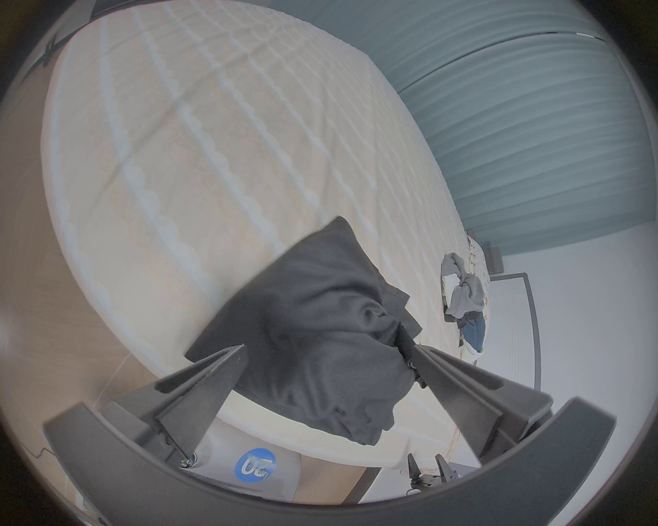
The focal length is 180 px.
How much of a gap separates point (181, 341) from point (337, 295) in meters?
0.149

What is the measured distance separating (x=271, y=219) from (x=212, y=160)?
85 millimetres

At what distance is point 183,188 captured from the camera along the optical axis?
0.121 metres

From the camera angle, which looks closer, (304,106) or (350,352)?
(350,352)

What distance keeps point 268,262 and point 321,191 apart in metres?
0.124

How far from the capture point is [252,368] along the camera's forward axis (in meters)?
0.125

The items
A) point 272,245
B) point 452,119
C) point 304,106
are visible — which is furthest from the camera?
point 452,119

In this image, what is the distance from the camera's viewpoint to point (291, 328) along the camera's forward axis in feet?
0.494

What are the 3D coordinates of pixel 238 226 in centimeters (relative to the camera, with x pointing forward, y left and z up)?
(15.1, 8.3, 3.4)

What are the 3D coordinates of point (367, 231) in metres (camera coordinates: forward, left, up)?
(0.277, -0.061, 0.051)

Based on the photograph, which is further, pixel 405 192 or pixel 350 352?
pixel 405 192

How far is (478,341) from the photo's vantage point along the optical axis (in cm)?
55.9

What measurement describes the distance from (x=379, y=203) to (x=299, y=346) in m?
0.280

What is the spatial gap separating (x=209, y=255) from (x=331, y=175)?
0.197m

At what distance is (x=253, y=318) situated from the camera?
133 mm

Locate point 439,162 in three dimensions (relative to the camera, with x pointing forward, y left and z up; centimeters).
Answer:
(116.7, -89.7, 81.5)

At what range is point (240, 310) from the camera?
12.7 cm

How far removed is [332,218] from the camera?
9.03 inches

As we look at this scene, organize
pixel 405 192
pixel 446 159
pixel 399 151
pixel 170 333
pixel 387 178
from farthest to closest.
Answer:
pixel 446 159 → pixel 399 151 → pixel 405 192 → pixel 387 178 → pixel 170 333

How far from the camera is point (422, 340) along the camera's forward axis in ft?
1.188

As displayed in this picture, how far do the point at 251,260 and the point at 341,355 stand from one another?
13.3 cm

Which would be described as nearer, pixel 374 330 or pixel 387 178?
pixel 374 330

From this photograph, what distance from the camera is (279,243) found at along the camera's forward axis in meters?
0.177
